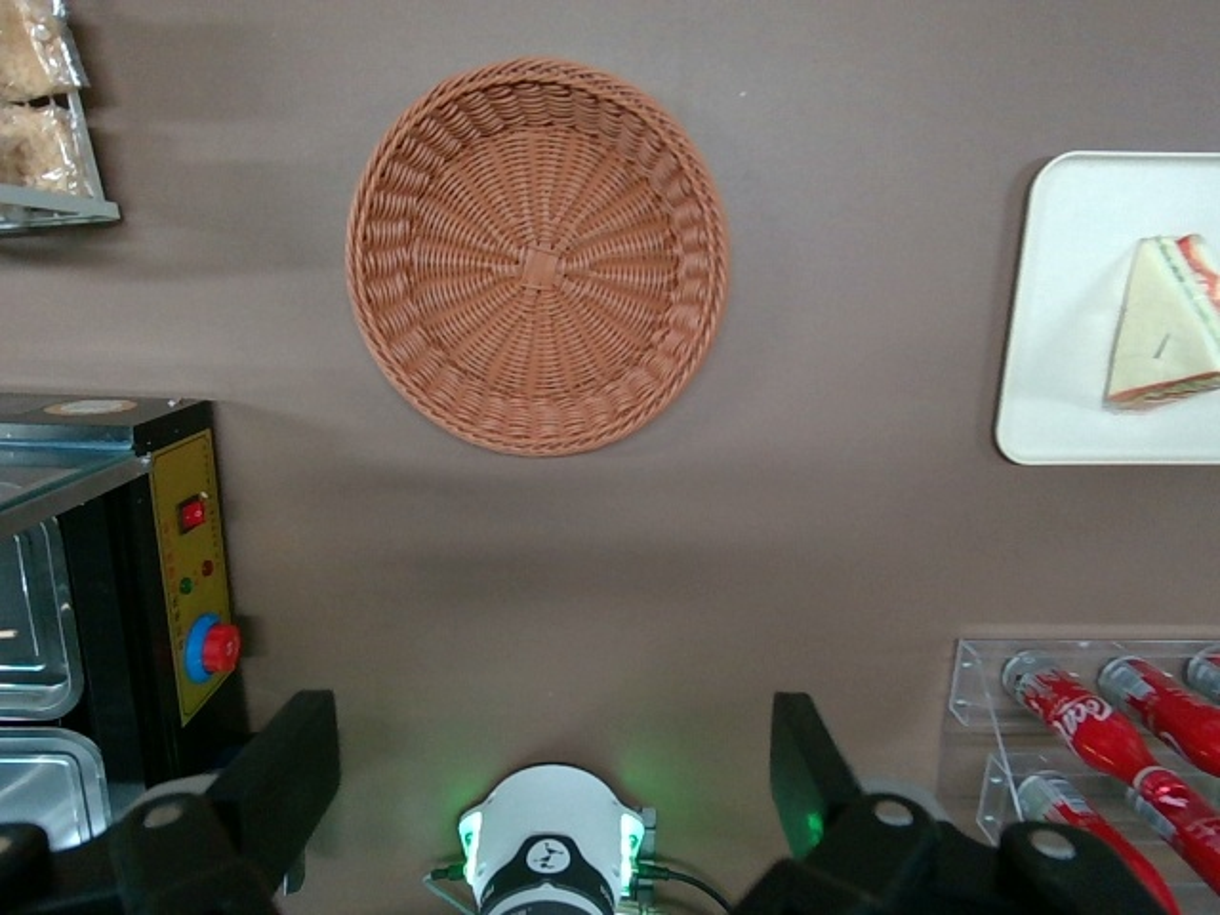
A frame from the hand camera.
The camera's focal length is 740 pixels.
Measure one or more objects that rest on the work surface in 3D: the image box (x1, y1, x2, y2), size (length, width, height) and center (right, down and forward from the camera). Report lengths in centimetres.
- round wicker basket: [347, 59, 728, 456], [28.4, 28.1, 5.6], [-5.5, -15.1, 59.3] cm

